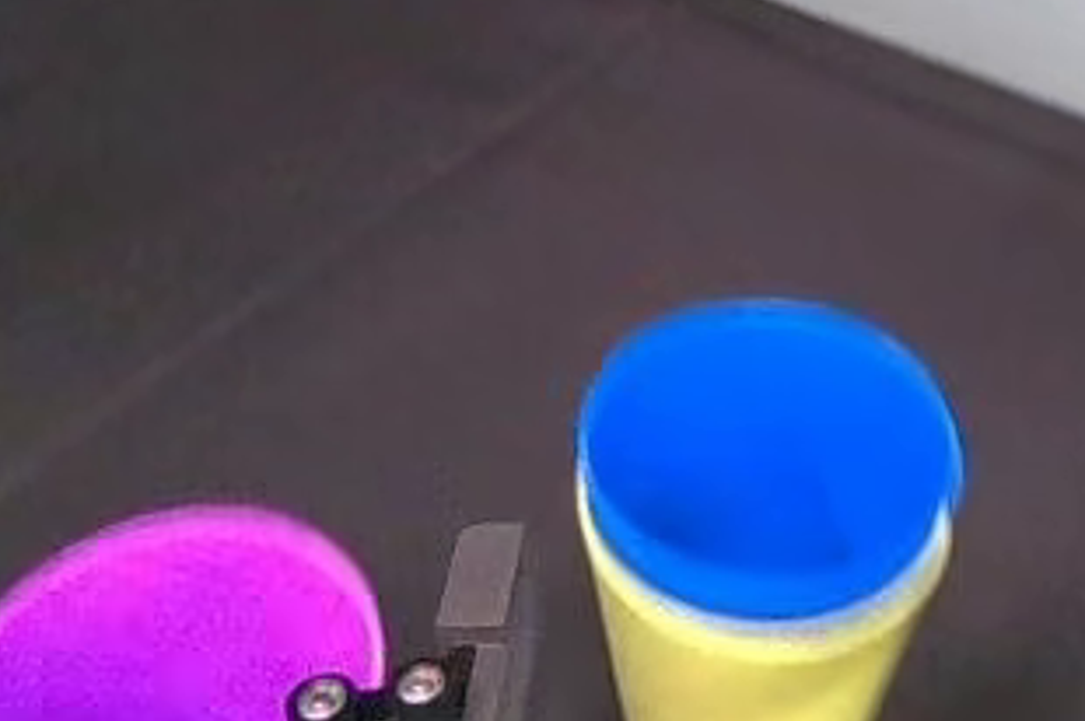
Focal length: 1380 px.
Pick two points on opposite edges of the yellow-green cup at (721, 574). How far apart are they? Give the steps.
Physical size: about 5.6 cm
Edge pixels: (593, 574), (939, 574)
Apparent size = 939 - 593 = 346 px
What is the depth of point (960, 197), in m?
0.44
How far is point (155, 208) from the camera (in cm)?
42.1
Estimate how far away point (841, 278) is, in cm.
40.7
